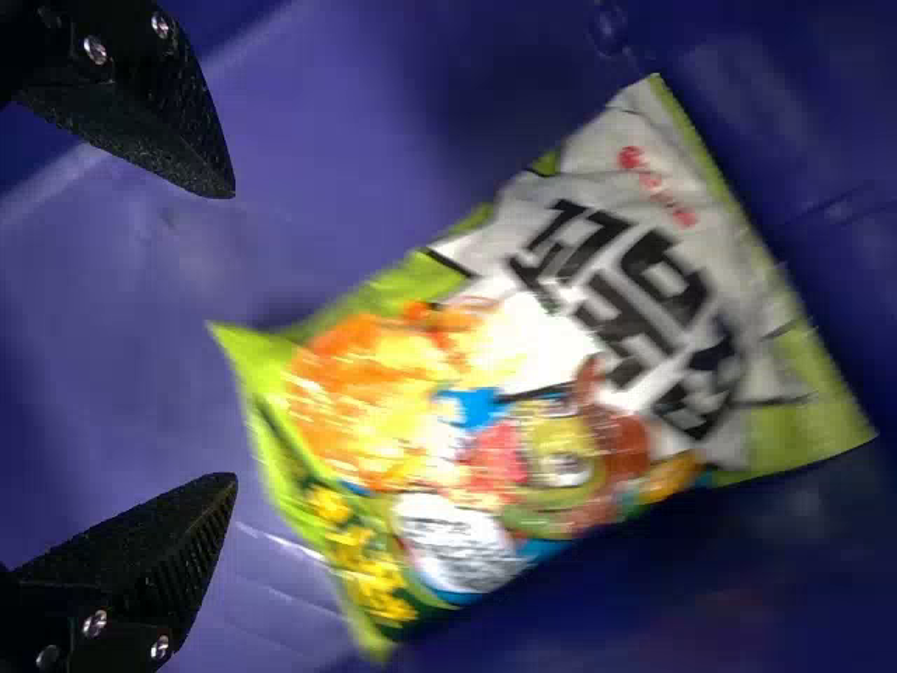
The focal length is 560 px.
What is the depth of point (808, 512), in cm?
19.1
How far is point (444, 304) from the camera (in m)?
0.22
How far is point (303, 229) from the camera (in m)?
0.28
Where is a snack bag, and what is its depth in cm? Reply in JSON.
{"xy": [599, 351], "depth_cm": 20.4}
